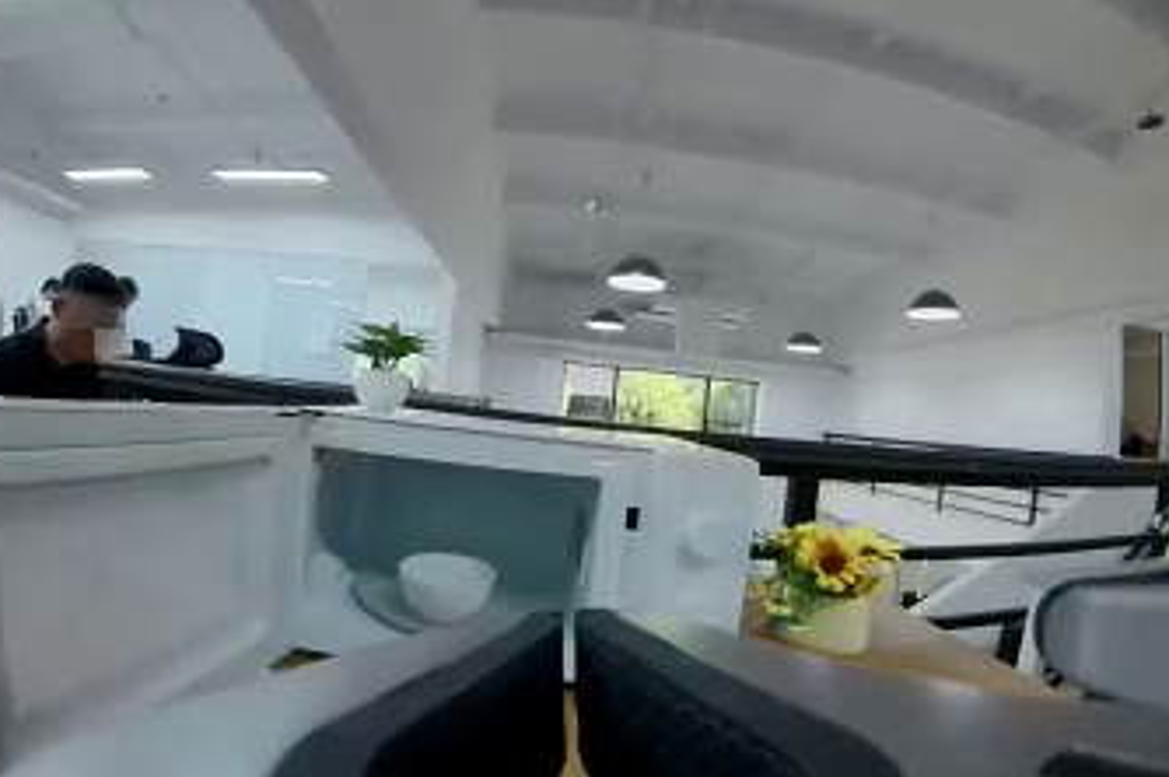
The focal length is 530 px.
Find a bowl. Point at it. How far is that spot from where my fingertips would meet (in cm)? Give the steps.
Where the fingertips would meet: at (602, 603), depth ~ 11.0 cm
Bowl: at (446, 586), depth ~ 50.4 cm
Ahead = object depth - fingertip depth = 50.4 - 11.0 = 39.4 cm
Right of the fingertips ~ -12.9 cm
Down from the fingertips ~ 17.5 cm
Total distance = sqrt(ahead**2 + right**2 + down**2) = sqrt(39.4**2 + (-12.9)**2 + 17.5**2) = 45.0 cm
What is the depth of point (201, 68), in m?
3.246
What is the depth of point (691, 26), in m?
3.121
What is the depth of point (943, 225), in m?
4.730
